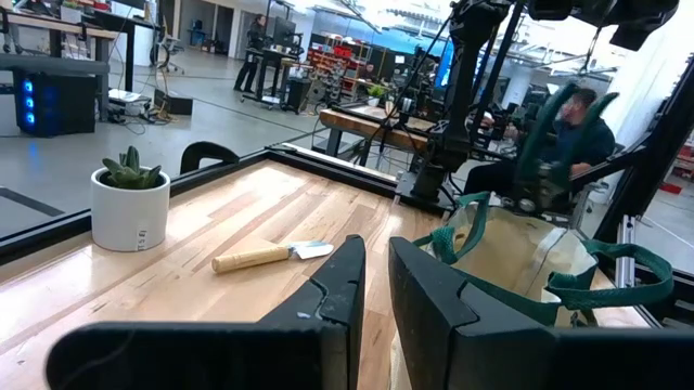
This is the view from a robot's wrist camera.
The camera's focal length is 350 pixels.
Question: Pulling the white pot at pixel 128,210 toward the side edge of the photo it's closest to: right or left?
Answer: left

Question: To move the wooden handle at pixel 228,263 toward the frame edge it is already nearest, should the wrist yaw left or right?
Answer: right

